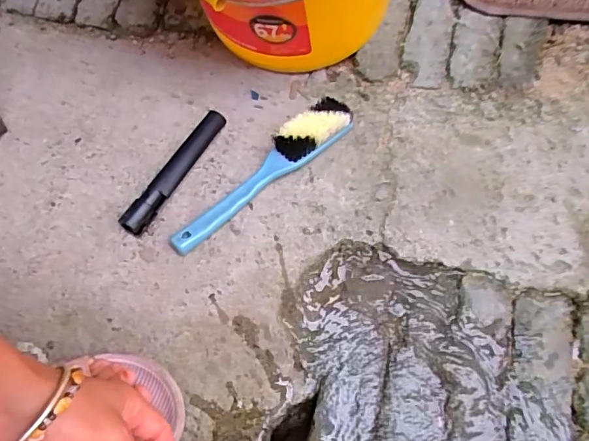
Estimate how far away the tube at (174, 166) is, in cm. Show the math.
Edges: (222, 115), (126, 230)
Physical size across the view ≈ 15.5 cm
Apparent size = √((222 − 126)² + (230 − 115)²) = 150 px
Focal length ≈ 470 px
Depth = focal length × physical size ÷ apparent size = 470 × 15.5 ÷ 150 = 48.6 cm
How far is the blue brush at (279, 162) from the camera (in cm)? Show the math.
Edges: (169, 242), (347, 105)
Physical size across the view ≈ 23.0 cm
Apparent size = √((347 − 169)² + (242 − 105)²) = 225 px
Depth = focal length × physical size ÷ apparent size = 470 × 23.0 ÷ 225 = 48.0 cm
